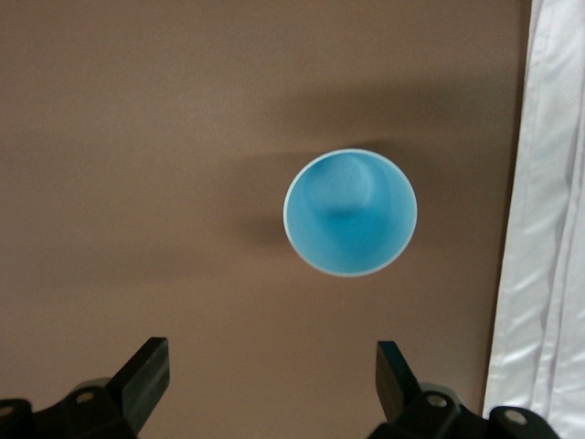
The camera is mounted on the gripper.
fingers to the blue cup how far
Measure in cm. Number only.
15.7
